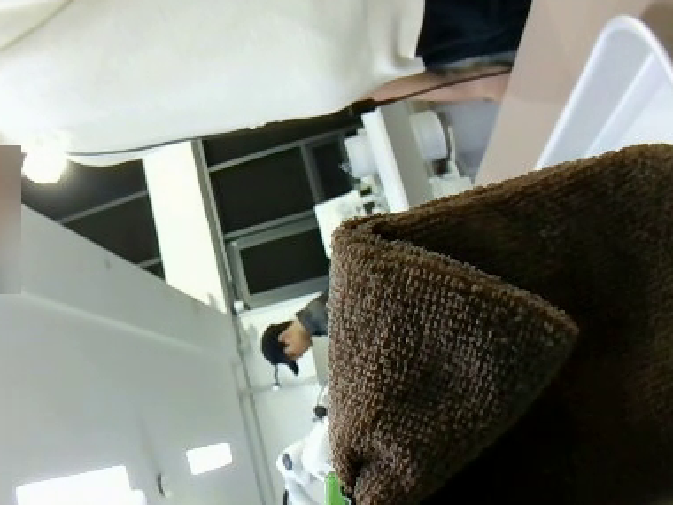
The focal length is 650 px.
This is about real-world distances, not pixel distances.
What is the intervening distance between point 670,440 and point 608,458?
1.4cm

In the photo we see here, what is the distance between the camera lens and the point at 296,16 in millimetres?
585

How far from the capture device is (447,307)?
109 millimetres

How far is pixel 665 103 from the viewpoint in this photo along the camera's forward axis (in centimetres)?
30.6

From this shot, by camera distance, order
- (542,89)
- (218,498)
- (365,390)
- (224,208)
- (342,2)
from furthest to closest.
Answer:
(224,208), (218,498), (342,2), (542,89), (365,390)

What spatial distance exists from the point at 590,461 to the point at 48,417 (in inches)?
116.82

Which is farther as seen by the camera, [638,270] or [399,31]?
[399,31]

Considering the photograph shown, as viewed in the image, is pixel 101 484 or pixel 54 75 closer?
pixel 54 75

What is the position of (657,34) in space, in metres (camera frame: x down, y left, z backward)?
(-0.100, -0.147, -0.259)

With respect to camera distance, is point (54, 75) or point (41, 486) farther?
point (41, 486)

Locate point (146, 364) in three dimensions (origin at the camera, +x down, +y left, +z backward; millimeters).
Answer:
(692, 1186, -3880)

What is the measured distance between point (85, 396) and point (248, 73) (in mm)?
2850

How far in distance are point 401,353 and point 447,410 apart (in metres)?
0.01

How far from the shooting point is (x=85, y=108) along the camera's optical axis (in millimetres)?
599

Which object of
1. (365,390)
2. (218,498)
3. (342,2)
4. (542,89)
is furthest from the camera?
(218,498)

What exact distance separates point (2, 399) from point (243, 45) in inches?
91.90

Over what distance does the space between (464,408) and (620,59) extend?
0.946 feet

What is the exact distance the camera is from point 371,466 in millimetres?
113

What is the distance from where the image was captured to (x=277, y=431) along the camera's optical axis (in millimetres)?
5237

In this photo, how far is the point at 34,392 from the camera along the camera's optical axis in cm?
261.4

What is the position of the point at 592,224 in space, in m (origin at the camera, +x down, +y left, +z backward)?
(-0.006, -0.051, -0.122)

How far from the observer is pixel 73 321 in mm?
3162

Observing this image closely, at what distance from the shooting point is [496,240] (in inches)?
4.83
